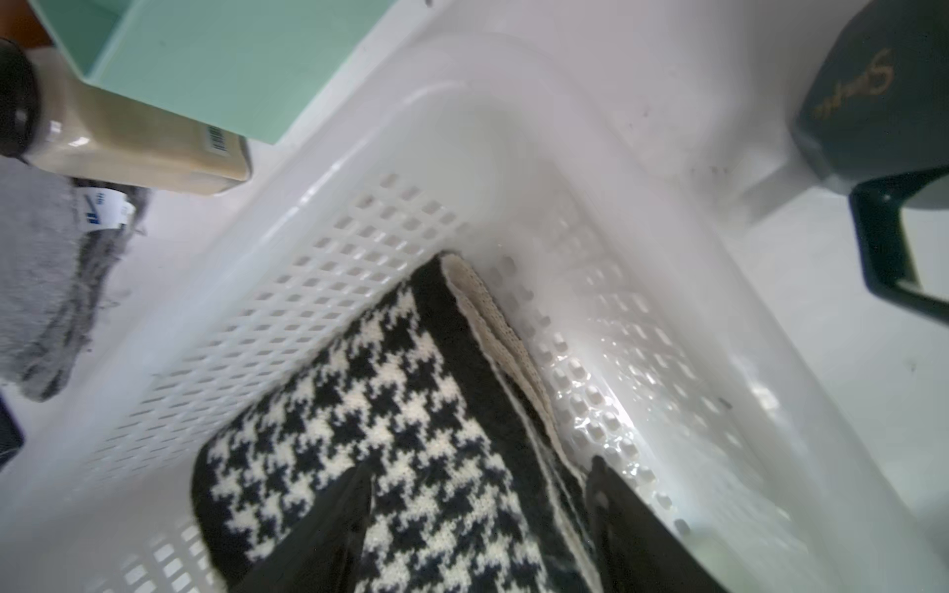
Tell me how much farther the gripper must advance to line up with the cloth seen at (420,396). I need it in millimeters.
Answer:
48 mm
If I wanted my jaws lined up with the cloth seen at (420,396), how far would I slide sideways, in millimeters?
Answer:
24 mm left
